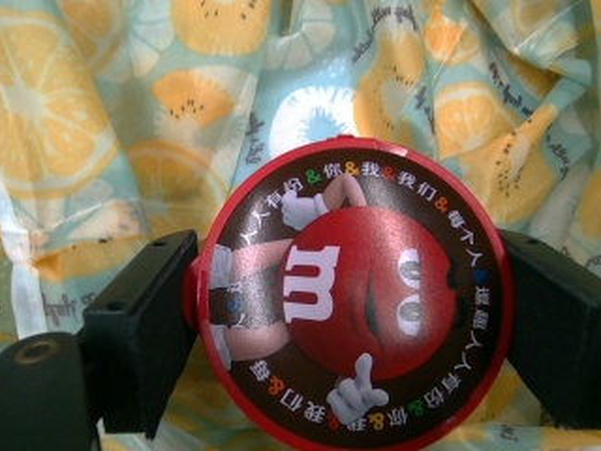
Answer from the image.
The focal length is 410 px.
Question: depth of pixel 265,265
In cm, please.
Answer: around 7 centimeters

Question: Quick one: pixel 55,158 or pixel 192,23, which is farther out from the camera?
Answer: pixel 192,23

Question: Could you estimate how far pixel 36,36 is from the camera? In cm, please.
Answer: around 11 centimeters

Question: Report the depth value at pixel 211,34. In cm, please.
Answer: around 14 centimeters

Question: Need depth of pixel 256,126 from the camera. In cm, please.
Answer: around 15 centimeters

Question: i need the depth for pixel 124,117
In cm, please.
Answer: around 15 centimeters

Question: How far off is pixel 256,126 from pixel 211,34? In cm, please.
Answer: around 3 centimeters

